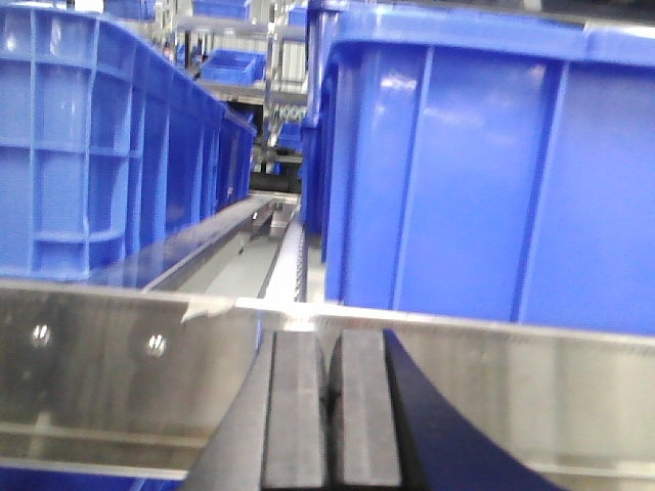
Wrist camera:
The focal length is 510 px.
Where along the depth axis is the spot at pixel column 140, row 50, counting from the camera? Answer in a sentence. The distance from the camera to the spot at pixel column 140, row 50 comes out to 0.349 m.
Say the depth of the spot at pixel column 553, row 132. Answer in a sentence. Seen from the camera, the spot at pixel column 553, row 132 lies at a depth of 0.255 m.
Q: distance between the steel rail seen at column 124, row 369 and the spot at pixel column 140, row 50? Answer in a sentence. The 3D distance between the steel rail seen at column 124, row 369 and the spot at pixel column 140, row 50 comes to 0.217 m.
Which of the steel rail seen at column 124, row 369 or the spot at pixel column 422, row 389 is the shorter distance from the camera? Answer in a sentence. Looking at the steel rail seen at column 124, row 369 and the spot at pixel column 422, row 389, what sits nearer the lens is the spot at pixel column 422, row 389.
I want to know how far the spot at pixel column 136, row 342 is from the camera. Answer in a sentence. Measured from the camera, the spot at pixel column 136, row 342 is 0.250 m away.
